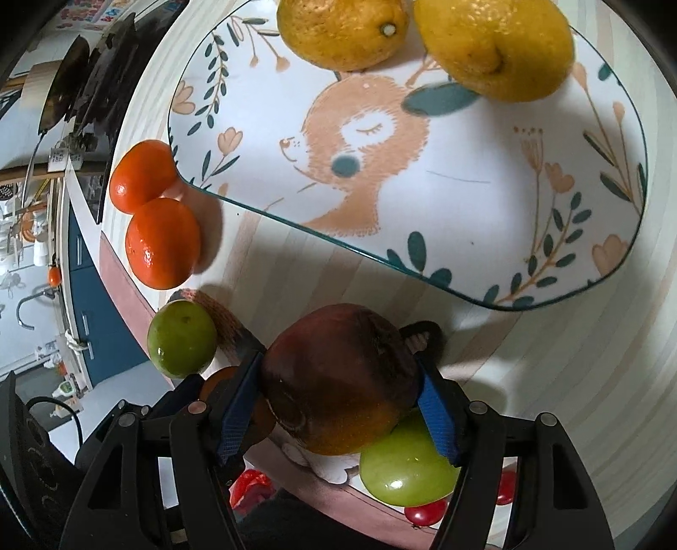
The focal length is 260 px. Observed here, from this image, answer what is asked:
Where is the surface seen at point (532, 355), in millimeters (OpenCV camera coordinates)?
(99, 34, 102)

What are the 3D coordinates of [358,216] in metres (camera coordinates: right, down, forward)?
(0.009, -0.029, 0.106)

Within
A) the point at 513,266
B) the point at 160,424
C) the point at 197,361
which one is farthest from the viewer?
the point at 197,361

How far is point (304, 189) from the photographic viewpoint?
115 mm

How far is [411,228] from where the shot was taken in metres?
0.10

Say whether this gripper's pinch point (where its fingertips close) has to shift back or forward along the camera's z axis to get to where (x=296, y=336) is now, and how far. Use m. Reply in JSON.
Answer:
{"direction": "back", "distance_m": 0.027}

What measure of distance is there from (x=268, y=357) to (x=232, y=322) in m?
0.09

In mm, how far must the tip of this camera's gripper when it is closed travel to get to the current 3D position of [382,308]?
34

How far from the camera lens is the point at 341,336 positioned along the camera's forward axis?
9.8cm

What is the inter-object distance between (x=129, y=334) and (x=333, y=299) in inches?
67.56

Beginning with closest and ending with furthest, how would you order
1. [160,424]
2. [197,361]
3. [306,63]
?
[160,424], [306,63], [197,361]

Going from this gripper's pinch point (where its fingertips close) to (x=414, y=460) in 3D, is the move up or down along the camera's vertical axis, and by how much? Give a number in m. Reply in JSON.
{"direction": "down", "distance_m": 0.035}

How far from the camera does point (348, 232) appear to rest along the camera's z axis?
101 millimetres

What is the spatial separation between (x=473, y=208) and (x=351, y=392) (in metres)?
0.09

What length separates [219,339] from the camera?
7.30 inches

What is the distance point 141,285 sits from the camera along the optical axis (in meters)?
0.23

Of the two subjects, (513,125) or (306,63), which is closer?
(513,125)

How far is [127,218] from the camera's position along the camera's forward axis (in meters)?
0.22

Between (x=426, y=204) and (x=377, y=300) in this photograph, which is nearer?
(x=426, y=204)

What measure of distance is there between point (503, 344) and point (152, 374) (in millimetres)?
2002

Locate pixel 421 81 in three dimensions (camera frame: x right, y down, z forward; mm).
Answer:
(40, -96, 90)

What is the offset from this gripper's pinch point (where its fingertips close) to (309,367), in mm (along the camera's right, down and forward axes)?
(-11, -7, -34)

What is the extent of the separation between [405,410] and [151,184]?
0.663 feet

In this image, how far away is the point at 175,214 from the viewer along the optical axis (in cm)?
14.1

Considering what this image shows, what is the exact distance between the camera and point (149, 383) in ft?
4.51

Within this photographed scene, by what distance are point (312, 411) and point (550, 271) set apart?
0.351ft

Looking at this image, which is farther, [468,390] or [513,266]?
[468,390]
